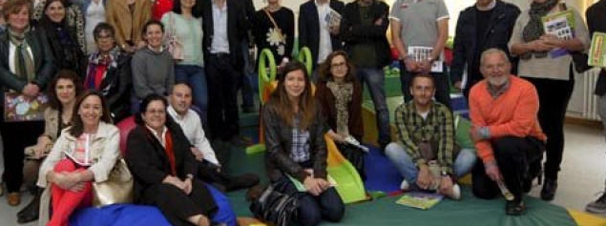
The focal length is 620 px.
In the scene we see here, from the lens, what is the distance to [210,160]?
380 centimetres

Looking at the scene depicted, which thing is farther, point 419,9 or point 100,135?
point 419,9

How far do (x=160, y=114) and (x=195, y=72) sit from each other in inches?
46.4

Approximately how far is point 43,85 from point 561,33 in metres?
3.13

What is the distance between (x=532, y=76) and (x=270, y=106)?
63.5 inches

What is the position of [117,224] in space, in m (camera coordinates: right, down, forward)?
(-0.89, 0.54, 2.96)

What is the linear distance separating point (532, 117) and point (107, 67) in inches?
106

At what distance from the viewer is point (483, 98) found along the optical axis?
3653 mm

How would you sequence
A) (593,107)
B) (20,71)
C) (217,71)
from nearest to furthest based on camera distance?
(20,71) → (217,71) → (593,107)

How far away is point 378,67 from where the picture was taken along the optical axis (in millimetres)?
4580

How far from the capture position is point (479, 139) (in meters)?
3.63

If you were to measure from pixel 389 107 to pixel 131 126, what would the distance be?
93.2 inches

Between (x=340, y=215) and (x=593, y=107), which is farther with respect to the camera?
(x=593, y=107)

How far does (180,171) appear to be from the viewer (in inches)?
132

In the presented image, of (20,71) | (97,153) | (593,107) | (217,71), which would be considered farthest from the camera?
(593,107)

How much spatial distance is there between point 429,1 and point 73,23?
249 centimetres

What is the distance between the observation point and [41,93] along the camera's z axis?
377 centimetres

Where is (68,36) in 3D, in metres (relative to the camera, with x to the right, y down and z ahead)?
(-1.57, -0.51, 4.08)

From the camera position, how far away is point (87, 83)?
4.20 metres

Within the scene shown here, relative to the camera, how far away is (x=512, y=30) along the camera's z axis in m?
3.95

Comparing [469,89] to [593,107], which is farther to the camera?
[593,107]

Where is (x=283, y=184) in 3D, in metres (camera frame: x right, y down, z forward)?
(-0.11, 0.39, 3.41)

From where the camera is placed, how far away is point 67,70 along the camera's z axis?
145 inches
